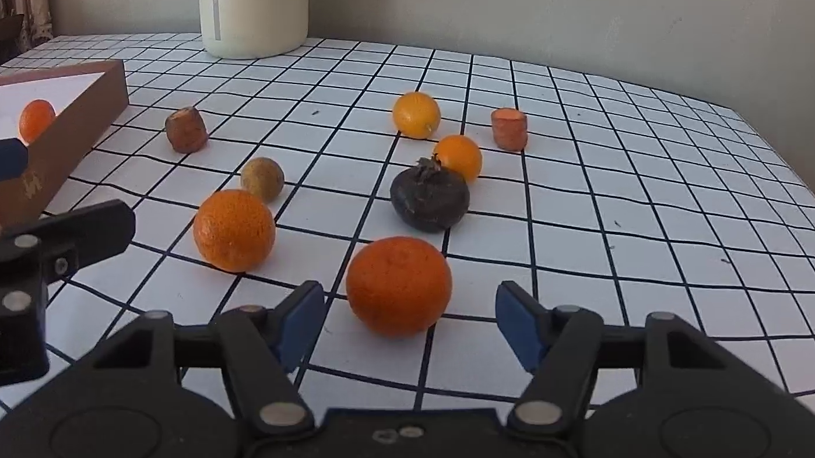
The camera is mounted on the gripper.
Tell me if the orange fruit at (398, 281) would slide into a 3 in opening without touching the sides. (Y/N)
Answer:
Y
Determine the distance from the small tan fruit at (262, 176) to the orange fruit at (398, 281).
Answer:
4.9 in
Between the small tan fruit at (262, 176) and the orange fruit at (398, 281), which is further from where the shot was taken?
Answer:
the small tan fruit
